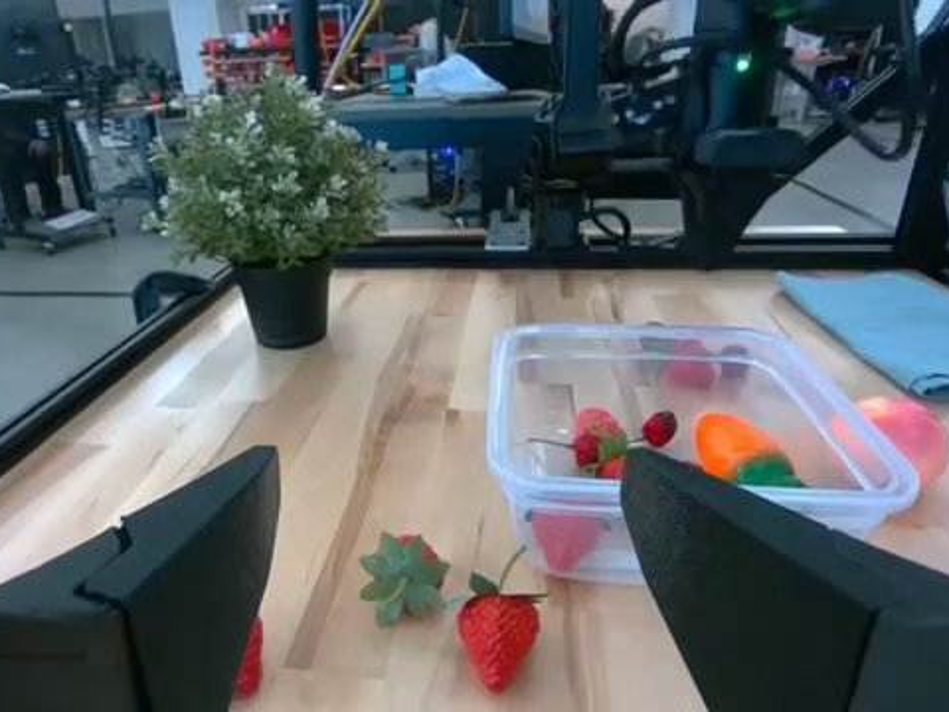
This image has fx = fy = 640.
Q: To push the potted plant off the nearer of the photo's left and right edges, which side of it do I poke, right or left?
A: right
Q: For a time-of-flight sensor at the lens, would the strawberry near column 404, row 566 or the potted plant return its echo earlier? Answer the potted plant or the strawberry near column 404, row 566.
A: the strawberry
Q: Picture this frame reflected across its horizontal center line. On which side of the potted plant, left or right, does the small red fruit near column 659, row 428 land?
A: right
Q: Is the small red fruit near column 659, row 428 lost if only the right half of the frame is kept?
A: no
